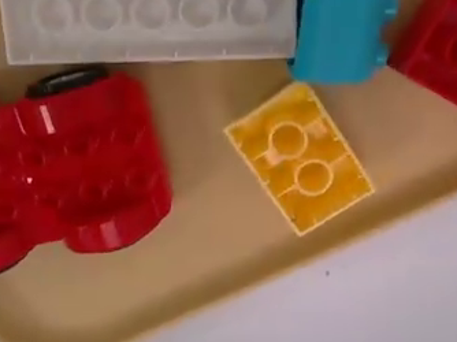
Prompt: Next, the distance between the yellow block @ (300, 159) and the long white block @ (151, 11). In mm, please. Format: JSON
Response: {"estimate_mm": 71}

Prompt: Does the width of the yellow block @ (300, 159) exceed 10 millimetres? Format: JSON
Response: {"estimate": true}

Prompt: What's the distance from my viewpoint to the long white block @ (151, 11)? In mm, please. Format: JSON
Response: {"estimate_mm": 178}

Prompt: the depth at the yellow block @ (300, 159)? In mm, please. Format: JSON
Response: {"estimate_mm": 186}

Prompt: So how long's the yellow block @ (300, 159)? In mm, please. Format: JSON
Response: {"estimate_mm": 47}

